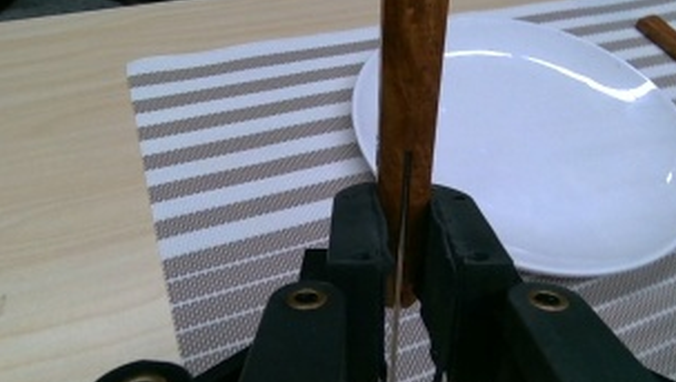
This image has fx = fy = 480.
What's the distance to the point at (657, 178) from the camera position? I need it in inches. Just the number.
10.4
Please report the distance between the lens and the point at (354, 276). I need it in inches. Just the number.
3.0
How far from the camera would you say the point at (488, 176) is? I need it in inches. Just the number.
10.4
